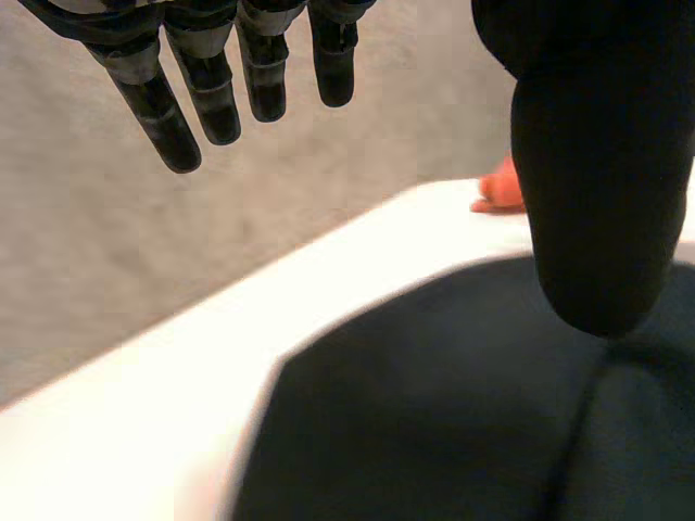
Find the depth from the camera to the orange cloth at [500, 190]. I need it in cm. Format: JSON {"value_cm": 58.2}
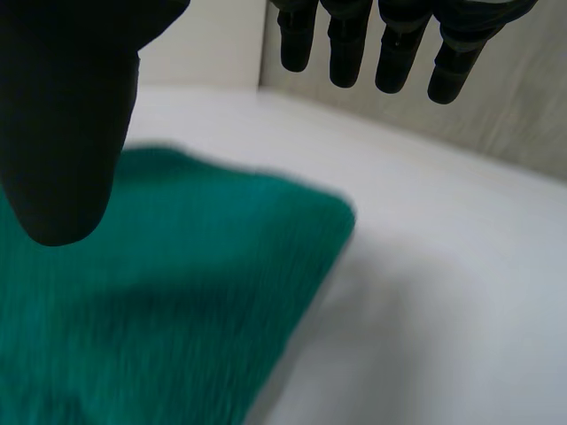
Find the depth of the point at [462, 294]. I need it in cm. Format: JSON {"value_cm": 23.7}
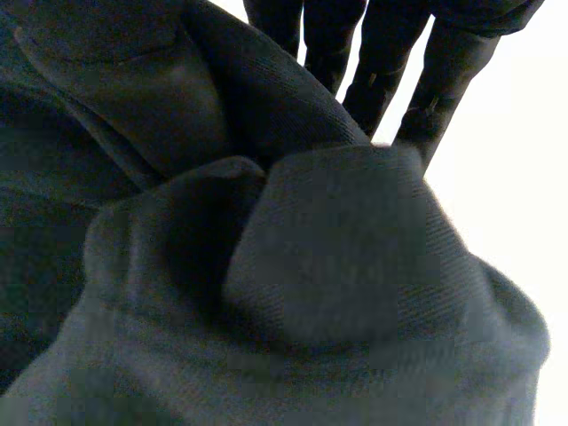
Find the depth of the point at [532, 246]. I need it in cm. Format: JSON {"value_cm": 55.4}
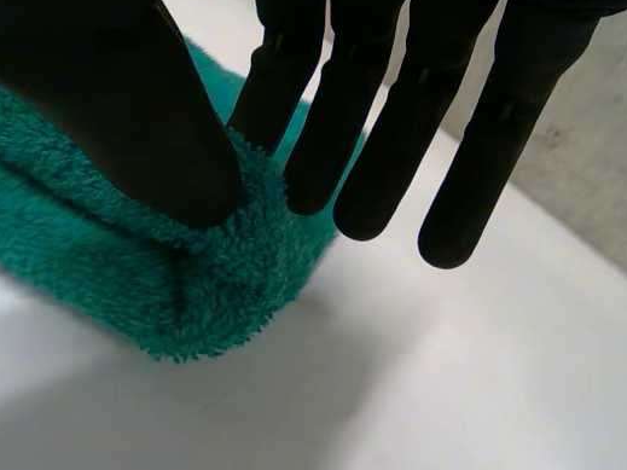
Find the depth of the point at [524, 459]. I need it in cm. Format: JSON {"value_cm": 18.0}
